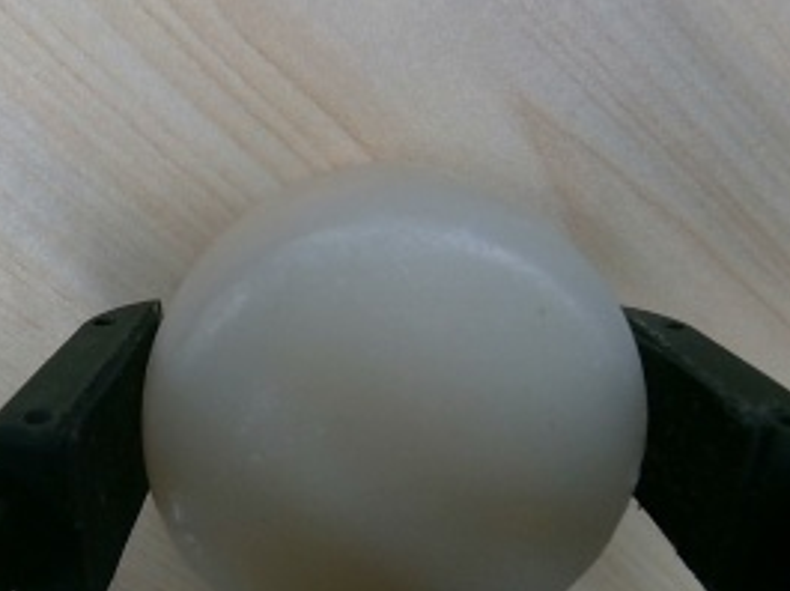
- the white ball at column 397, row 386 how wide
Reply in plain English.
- 0.062 metres
